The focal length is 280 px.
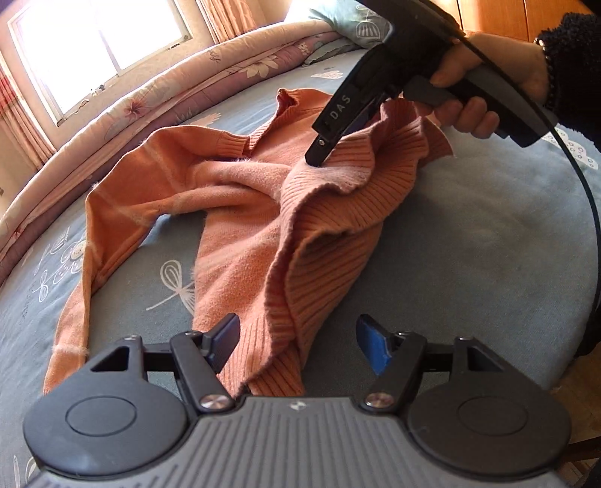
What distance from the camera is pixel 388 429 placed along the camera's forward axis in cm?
5.0

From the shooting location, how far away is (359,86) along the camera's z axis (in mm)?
162

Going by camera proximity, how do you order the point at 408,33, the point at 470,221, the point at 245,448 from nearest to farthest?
the point at 245,448 < the point at 408,33 < the point at 470,221

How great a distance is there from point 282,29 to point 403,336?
1.145m

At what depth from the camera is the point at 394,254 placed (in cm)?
21.5

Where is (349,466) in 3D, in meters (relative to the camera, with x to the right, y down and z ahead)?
(0.010, 0.040, 0.041)

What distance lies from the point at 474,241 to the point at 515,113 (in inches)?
4.47

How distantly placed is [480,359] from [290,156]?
1.158ft

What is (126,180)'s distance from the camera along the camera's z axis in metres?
0.345

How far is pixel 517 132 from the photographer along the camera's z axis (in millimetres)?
158

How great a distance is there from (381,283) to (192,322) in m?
0.155

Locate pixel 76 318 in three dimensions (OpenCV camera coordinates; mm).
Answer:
(-278, 82, 263)

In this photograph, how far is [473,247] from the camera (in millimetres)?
195

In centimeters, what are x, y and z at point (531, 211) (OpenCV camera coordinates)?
(22.1, -3.9, 19.3)

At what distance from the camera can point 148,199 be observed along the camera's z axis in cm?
36.0

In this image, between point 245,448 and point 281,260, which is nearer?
point 245,448

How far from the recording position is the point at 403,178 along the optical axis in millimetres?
194

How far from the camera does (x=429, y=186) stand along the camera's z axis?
25.4 centimetres

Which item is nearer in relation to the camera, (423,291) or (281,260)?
(281,260)

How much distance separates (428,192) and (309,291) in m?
0.174

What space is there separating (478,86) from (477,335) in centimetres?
17.9

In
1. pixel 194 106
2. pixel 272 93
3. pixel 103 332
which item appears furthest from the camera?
pixel 194 106

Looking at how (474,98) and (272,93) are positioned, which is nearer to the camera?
(474,98)
